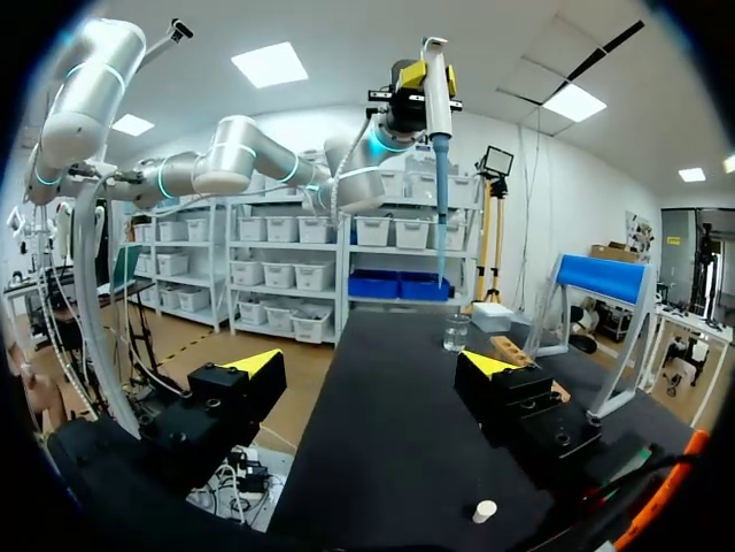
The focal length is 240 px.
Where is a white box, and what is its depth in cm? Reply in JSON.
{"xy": [371, 227], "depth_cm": 193.3}
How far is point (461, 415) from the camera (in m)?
0.324
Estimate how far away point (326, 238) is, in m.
2.098
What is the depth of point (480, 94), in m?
1.868
